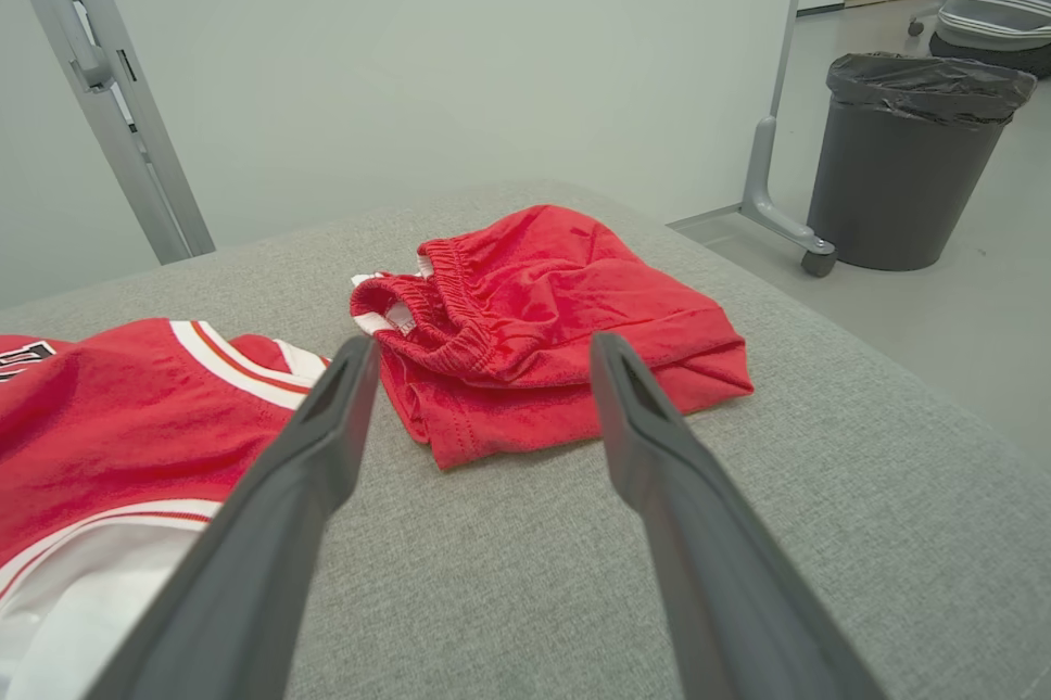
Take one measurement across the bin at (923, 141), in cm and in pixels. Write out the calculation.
Actual size ~ 36.7 cm
Edges: (905, 269), (935, 58)
Size in pixels = sqrt((935 - 905)**2 + (269 - 58)**2) = 213 px
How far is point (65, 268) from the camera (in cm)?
67.8
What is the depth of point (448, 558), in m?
0.200
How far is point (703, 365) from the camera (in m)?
0.246
